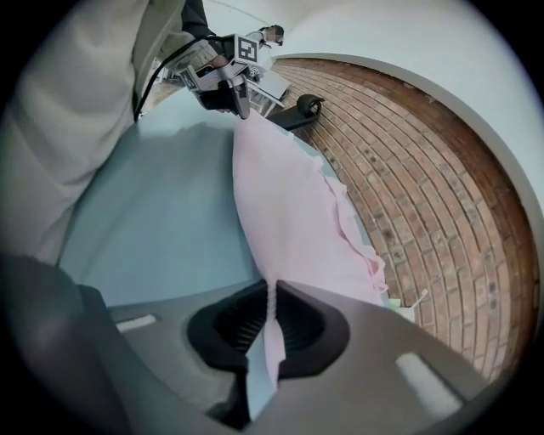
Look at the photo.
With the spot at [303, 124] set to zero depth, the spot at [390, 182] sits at -22 centimeters.
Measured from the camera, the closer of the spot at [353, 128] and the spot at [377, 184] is the spot at [377, 184].
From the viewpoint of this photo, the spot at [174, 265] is 10 centimeters away.
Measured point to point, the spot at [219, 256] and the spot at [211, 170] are 14 centimeters apart.
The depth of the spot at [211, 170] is 19 centimeters.
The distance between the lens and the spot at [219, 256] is 14 centimeters.
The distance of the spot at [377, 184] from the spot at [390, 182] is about 6 centimeters.
